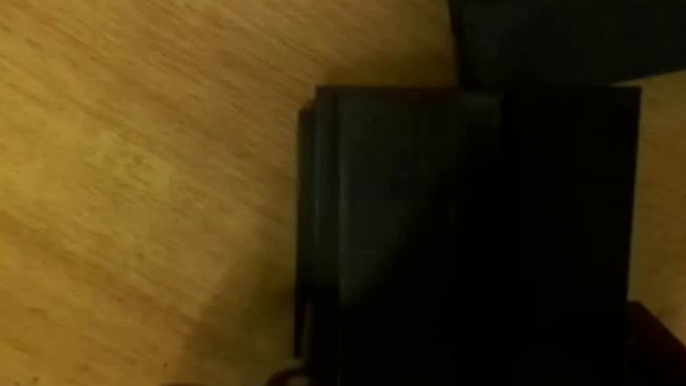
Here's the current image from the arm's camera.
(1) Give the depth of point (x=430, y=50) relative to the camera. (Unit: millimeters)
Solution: 187 mm
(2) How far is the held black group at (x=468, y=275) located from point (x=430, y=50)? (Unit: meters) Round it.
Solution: 0.07 m
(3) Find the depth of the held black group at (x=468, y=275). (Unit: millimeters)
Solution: 155 mm
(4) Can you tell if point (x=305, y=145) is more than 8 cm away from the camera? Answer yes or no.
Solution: yes
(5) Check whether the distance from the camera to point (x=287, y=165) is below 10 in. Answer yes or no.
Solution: yes
